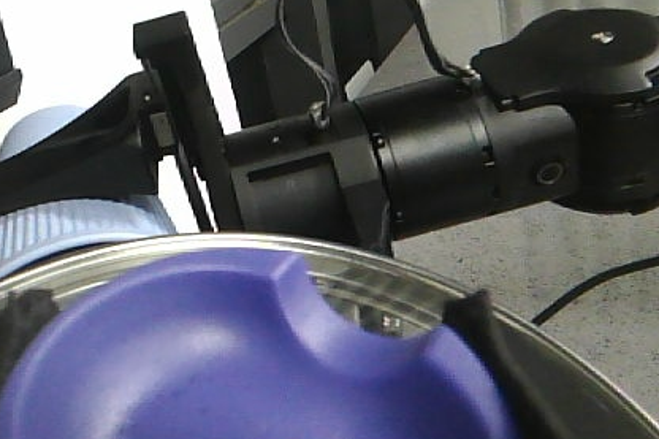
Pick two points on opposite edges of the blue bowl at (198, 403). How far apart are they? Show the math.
Physical size ≈ 5.3 cm
Edge pixels: (3, 393), (499, 393)
Apparent size = 499 - 3 = 496 px
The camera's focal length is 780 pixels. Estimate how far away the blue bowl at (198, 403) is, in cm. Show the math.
Depth = focal length * physical size / apparent size = 780 * 5.3 / 496 = 8.3 cm
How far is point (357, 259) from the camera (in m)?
0.195
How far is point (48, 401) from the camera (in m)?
0.082
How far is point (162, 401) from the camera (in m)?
0.086
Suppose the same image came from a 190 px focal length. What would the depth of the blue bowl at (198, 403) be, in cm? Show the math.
Depth = focal length * physical size / apparent size = 190 * 5.3 / 496 = 2.0 cm
